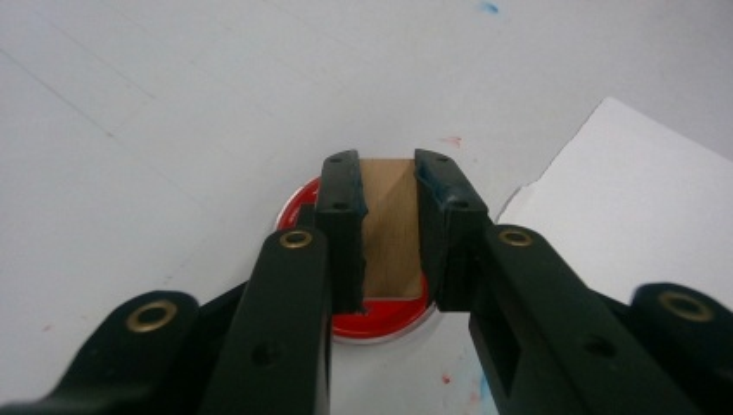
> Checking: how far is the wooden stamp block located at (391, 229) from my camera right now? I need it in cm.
9.7 cm
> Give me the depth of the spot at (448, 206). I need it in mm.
78 mm
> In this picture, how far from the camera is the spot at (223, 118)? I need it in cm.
20.0 cm
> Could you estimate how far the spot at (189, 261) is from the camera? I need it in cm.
17.4 cm
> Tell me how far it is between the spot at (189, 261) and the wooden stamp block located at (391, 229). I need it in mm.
119 mm
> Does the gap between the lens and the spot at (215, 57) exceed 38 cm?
No
